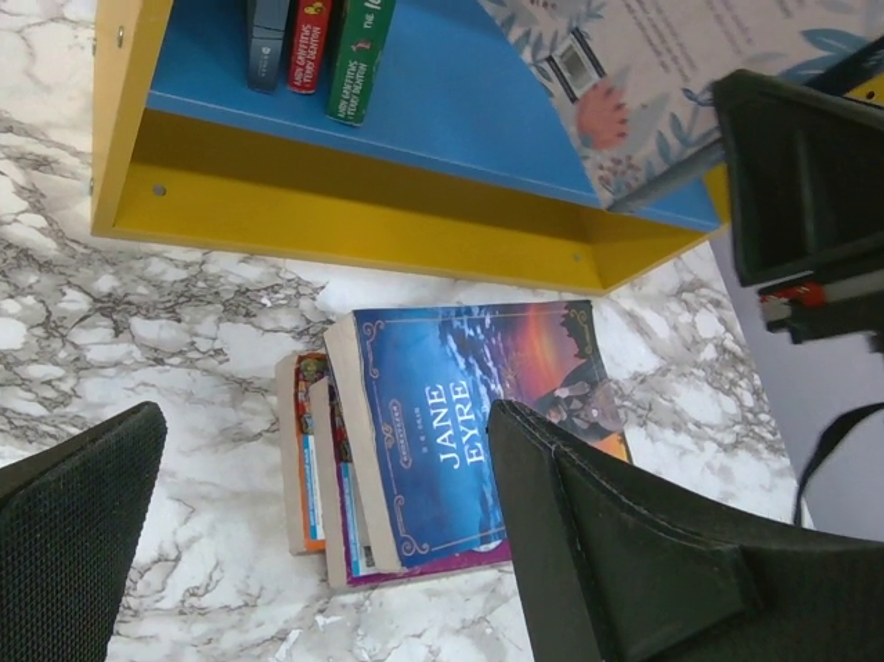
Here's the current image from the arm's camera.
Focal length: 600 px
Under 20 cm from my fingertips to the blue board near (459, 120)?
no

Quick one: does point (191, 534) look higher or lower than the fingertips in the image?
lower

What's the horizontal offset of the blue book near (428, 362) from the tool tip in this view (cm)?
right by 5.3

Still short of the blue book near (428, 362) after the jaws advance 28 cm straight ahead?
no

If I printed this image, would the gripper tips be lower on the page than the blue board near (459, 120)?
yes

